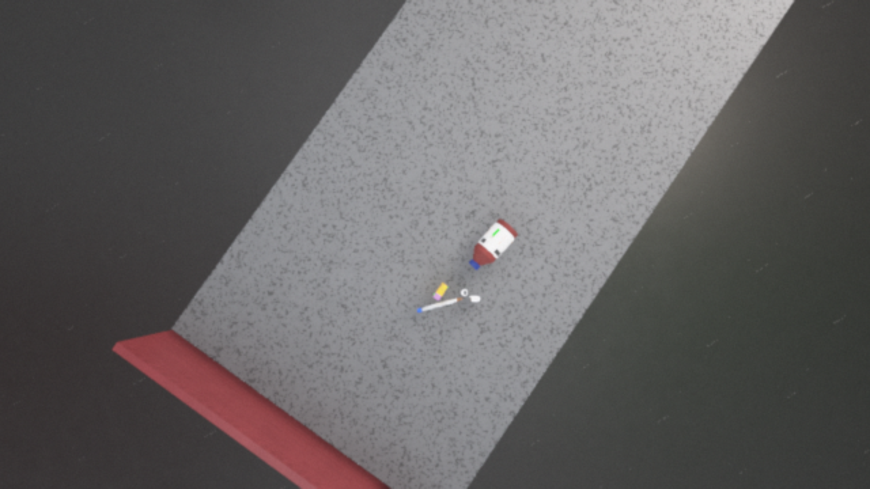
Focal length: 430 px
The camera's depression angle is 87 deg.
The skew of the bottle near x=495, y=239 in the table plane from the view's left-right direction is 48 deg.
